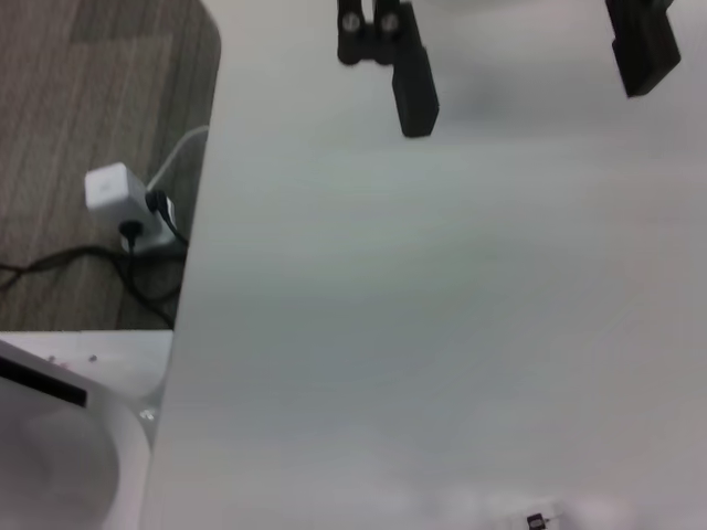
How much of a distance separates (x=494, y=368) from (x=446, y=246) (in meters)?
0.054

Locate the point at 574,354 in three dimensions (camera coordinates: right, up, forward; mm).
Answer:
(79, -32, 247)

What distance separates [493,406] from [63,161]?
1272 millimetres

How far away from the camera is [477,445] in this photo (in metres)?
0.240

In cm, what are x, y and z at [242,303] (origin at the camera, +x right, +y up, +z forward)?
(-4.9, -1.5, 28.0)

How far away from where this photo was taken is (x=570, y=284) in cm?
25.8

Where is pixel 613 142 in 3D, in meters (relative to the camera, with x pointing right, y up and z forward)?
(0.105, 0.051, 0.280)

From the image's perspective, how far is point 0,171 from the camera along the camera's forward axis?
1.344 metres

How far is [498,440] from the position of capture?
0.240m

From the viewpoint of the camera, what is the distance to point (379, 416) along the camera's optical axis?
0.822 ft

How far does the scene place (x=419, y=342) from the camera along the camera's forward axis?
25.9 cm

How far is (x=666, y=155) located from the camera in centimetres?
27.3

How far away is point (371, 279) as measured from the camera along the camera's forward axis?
0.897 feet

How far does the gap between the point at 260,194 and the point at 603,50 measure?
165mm

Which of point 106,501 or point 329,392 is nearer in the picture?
point 329,392

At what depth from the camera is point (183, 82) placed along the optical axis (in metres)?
1.343

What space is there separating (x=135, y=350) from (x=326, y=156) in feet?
1.987

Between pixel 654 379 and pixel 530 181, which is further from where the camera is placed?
pixel 530 181

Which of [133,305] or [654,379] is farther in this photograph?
[133,305]

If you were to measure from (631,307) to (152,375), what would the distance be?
0.664m

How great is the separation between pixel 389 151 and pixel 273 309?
87 mm

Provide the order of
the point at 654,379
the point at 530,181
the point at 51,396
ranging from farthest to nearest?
the point at 51,396
the point at 530,181
the point at 654,379

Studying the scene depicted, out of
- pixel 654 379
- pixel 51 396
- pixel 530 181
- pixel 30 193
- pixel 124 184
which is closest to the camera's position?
pixel 654 379
